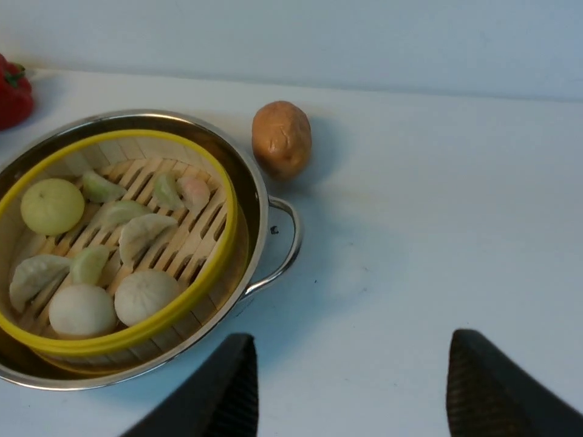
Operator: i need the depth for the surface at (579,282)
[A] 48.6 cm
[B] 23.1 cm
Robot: [A] 48.6 cm
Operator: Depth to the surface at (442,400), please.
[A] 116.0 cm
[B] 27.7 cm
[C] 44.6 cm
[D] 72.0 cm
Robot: [C] 44.6 cm
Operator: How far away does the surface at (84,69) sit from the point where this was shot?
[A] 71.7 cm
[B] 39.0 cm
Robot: [A] 71.7 cm
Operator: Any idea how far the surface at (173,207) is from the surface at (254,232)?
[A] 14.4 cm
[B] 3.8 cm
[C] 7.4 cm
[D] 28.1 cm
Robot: [C] 7.4 cm
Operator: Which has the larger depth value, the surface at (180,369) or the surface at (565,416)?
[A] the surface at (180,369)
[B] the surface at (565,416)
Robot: [A] the surface at (180,369)
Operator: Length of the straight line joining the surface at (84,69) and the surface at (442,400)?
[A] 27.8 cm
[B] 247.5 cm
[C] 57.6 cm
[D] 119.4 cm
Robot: [C] 57.6 cm
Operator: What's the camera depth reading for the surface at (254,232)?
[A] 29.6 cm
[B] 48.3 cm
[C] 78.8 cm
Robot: [B] 48.3 cm
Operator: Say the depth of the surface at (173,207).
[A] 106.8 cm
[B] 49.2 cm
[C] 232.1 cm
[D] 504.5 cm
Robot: [B] 49.2 cm
